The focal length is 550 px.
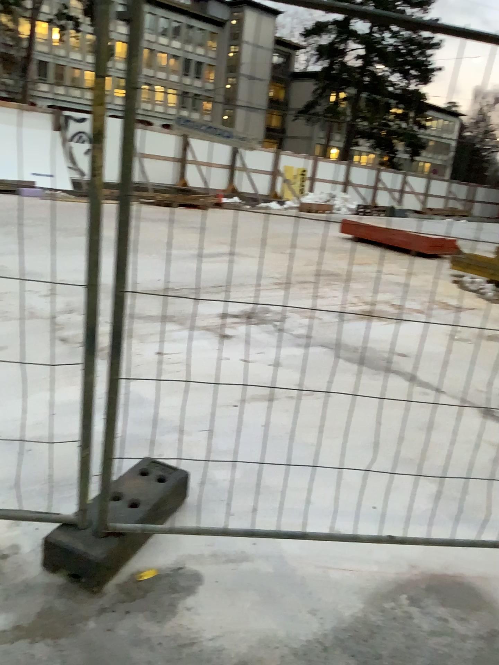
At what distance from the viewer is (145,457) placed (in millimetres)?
2545

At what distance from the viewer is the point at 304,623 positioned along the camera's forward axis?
1.91 metres

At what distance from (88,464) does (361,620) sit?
1.16 m

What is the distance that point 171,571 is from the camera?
6.79ft

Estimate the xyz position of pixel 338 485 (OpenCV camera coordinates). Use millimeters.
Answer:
(428, 770, 2645)

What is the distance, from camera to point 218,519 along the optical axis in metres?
2.44

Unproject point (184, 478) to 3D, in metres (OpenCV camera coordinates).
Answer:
(-0.29, 0.70, 2.52)

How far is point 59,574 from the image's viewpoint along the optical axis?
76.9 inches

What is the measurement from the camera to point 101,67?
1.58 meters

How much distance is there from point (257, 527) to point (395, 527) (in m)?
0.63

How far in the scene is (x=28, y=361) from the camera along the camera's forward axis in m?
3.62

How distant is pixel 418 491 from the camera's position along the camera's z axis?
2666mm

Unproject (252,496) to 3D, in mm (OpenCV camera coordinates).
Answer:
(17, 803, 2590)

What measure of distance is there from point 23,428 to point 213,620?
59.5 inches

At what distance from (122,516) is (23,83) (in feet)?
5.15

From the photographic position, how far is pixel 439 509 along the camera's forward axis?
8.48 ft

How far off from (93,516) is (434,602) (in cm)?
133
